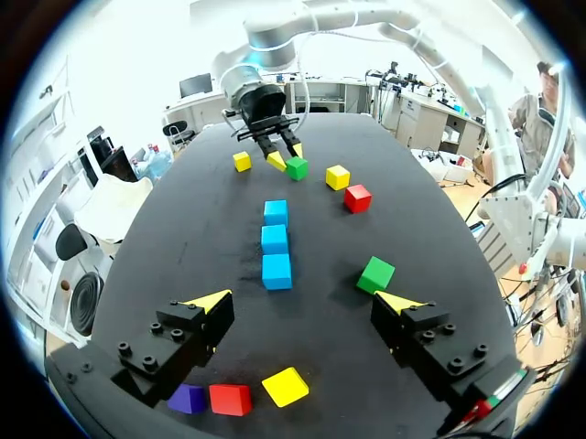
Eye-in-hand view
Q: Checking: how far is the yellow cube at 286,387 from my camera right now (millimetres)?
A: 121 millimetres or so.
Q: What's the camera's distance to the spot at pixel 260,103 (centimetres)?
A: Its depth is about 28.8 centimetres.
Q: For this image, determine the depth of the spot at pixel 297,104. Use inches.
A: Around 95.9 inches.
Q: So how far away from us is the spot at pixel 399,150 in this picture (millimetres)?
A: I'd say 455 millimetres.
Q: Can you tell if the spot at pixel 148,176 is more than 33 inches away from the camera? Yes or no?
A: Yes
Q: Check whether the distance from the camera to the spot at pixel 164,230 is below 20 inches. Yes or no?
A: Yes
